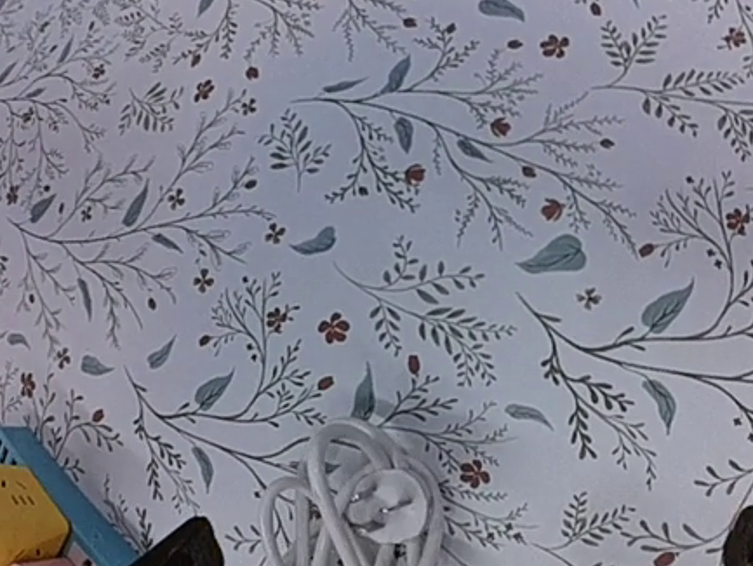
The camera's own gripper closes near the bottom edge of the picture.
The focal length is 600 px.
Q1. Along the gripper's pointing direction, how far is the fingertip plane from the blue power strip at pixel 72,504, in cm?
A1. 14cm

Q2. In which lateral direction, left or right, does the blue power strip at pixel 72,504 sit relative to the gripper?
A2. Left

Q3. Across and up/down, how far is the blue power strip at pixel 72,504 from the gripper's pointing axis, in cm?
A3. Left 25cm, down 18cm

